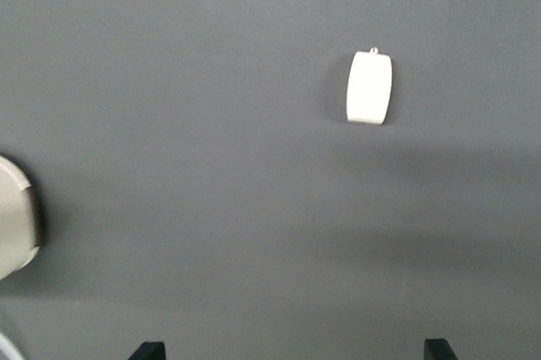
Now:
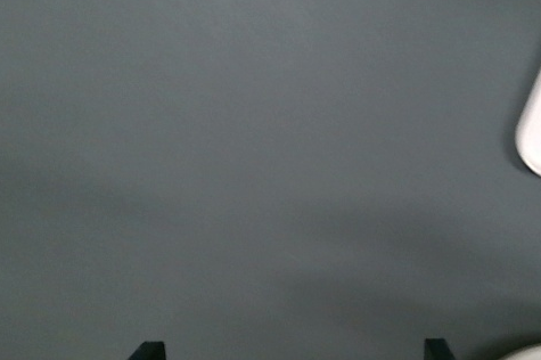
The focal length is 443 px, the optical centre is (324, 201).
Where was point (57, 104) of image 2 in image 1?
[284, 161]
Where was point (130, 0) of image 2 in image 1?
[341, 53]
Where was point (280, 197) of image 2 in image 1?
[499, 198]
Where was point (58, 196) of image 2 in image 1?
[294, 241]
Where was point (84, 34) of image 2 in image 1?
[302, 94]
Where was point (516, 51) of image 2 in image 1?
out of view
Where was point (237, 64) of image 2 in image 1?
[448, 88]
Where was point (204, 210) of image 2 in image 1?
[429, 224]
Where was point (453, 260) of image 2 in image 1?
out of view
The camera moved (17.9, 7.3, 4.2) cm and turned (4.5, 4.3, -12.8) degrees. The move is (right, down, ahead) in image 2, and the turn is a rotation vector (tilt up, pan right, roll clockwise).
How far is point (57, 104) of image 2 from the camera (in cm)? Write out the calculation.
Same point in image 1: (284, 161)
Lens distortion: small
Without the rotation = (284, 161) rotated by (-4.5, -4.3, 12.8) degrees = (257, 184)
Parallax in x = 257 - 57 = 200 px
Pixels from centre = 257 - 324 = -67 px
Depth = (focal length * move right - pixels from centre * move ahead) / parallax = (443 * 17.9 - (-67) * 4.2) / 200 = (7929.7 - (-281.4)) / 200 = 8211.1 / 200 = 41.1 cm
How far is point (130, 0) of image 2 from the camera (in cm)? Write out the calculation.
Same point in image 1: (341, 53)
Lens distortion: small
Without the rotation = (341, 53) rotated by (-4.5, -4.3, 12.8) degrees = (336, 94)
Parallax in x = 336 - 130 = 206 px
Pixels from centre = 336 - 324 = 12 px
Depth = (focal length * move right - pixels from centre * move ahead) / parallax = (443 * 17.9 - 12 * 4.2) / 206 = (7929.7 - 50.4) / 206 = 7879.3 / 206 = 38.2 cm
